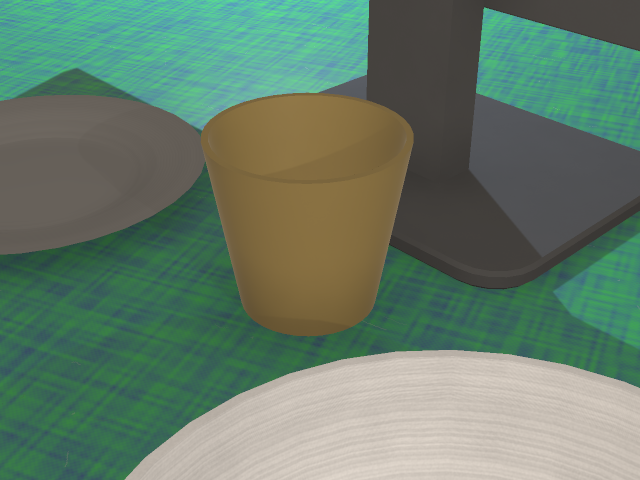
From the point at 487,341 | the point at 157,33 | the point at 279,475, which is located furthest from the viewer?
the point at 157,33

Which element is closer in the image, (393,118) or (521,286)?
(393,118)

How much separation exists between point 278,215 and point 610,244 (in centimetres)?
19.2

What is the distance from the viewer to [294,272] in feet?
1.235

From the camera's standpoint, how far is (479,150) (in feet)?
1.745

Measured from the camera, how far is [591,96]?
0.625 metres

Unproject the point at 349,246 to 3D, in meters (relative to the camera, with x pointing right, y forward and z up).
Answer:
(0.012, 0.372, -0.003)

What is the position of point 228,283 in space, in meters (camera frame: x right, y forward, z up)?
(-0.043, 0.434, -0.020)

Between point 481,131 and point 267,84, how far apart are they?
165 mm

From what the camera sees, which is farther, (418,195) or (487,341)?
(418,195)

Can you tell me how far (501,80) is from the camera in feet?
2.129

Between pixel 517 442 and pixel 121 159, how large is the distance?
326 mm

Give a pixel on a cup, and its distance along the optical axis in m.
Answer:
(307, 226), 0.360 m

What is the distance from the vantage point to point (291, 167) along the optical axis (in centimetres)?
43.0

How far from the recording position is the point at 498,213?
470mm

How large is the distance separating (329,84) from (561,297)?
0.275m

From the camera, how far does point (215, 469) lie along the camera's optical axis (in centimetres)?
25.7

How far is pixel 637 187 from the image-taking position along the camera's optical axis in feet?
1.621
